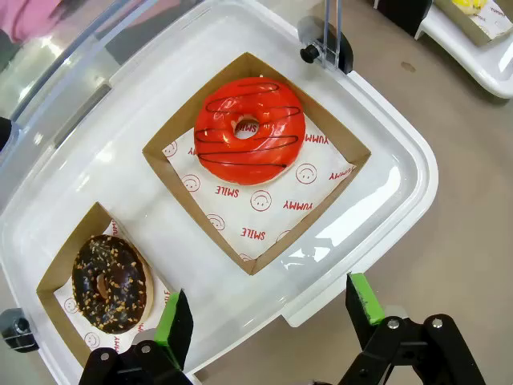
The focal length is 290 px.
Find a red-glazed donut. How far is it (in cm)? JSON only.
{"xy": [252, 160], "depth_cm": 21.6}
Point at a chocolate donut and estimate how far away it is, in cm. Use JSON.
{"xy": [111, 278], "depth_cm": 21.7}
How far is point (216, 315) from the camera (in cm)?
23.2
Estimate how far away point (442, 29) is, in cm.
22.0
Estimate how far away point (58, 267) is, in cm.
24.7
